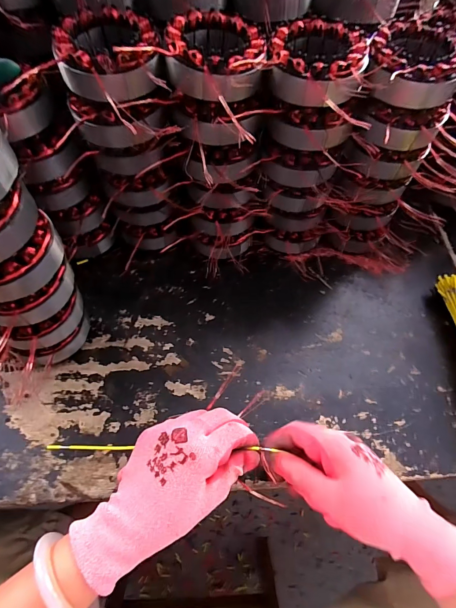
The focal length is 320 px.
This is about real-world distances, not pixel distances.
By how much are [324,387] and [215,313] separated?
16.0cm

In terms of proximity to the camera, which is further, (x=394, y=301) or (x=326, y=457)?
(x=394, y=301)

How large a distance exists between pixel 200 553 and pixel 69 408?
0.623m

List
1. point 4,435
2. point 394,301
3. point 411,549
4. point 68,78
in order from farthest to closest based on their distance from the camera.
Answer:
point 394,301, point 4,435, point 68,78, point 411,549

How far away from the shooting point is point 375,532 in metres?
0.219

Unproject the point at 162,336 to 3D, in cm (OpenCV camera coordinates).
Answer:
(-8.0, 4.1, 39.0)

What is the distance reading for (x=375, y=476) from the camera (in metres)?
0.234

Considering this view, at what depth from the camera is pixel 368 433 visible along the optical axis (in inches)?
13.47

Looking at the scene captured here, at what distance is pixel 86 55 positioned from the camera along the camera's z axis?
269mm

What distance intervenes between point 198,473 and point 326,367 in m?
0.211

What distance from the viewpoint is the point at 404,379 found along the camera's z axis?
37.7cm

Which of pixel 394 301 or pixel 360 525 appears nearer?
pixel 360 525

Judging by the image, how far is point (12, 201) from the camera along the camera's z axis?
0.230 metres

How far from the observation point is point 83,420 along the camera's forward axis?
33.1 cm

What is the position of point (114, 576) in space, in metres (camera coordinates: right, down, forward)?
(-0.078, 0.187, 0.208)

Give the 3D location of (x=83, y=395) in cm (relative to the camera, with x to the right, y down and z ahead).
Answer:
(-15.8, 10.1, 34.6)

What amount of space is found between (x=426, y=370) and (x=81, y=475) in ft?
1.306

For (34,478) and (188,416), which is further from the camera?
(34,478)

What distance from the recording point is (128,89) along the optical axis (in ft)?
0.937

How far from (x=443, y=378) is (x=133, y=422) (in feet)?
1.186

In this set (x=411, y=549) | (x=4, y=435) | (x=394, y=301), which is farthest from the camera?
(x=394, y=301)

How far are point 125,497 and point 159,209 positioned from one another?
31.2 centimetres

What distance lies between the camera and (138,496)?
0.230 meters
